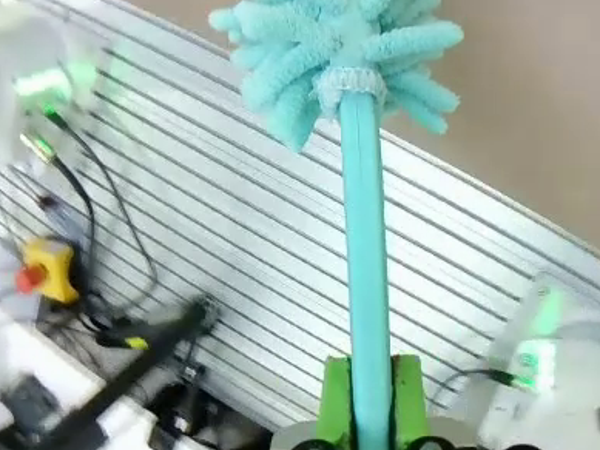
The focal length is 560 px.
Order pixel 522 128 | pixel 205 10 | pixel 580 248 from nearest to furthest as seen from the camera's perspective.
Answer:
pixel 522 128, pixel 205 10, pixel 580 248

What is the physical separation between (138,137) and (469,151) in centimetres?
43.6

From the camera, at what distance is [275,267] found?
67.5cm

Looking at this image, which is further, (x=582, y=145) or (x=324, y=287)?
(x=324, y=287)

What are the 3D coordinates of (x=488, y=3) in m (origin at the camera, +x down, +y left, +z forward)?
(-0.160, -0.133, 0.362)

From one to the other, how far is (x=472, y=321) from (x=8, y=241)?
730 mm

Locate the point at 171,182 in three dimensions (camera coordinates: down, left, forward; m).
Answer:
(-0.053, 0.161, 0.686)

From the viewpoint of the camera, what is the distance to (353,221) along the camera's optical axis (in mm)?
128

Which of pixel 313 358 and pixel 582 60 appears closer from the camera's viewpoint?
pixel 582 60

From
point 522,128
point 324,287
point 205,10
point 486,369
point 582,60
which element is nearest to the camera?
point 582,60

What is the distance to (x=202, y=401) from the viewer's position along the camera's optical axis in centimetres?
79.8

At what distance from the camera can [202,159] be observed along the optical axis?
0.659 metres

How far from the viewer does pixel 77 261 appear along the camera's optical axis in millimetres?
774

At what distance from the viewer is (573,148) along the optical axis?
374mm

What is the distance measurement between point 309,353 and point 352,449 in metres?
0.594

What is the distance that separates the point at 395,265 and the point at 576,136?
11.20 inches

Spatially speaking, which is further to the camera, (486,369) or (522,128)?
(486,369)

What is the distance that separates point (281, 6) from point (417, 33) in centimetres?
3.4

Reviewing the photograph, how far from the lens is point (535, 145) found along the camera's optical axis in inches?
15.14

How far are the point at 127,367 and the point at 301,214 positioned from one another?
10.40 inches

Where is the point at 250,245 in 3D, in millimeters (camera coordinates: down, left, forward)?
(25, 61, 678)

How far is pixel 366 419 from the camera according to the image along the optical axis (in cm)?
12.0

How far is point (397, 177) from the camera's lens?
57.7 centimetres
